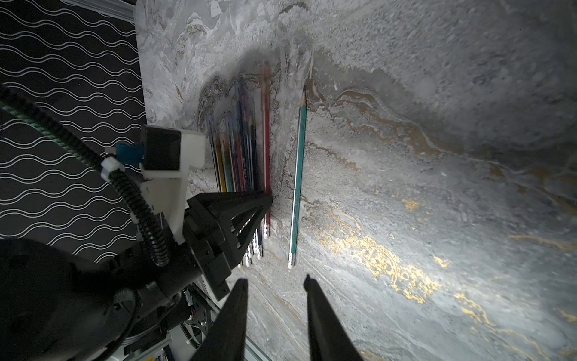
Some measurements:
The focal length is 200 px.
Along the approach axis only, how far from the fingertips to the teal pencil at (x=303, y=98) in cm? Just the number.
15.1

What two moves in the plane perpendicular to the gripper's axis would put the TCP in line with the teal pencil at (x=303, y=98) in cm?
right 2.2 / up 6.3

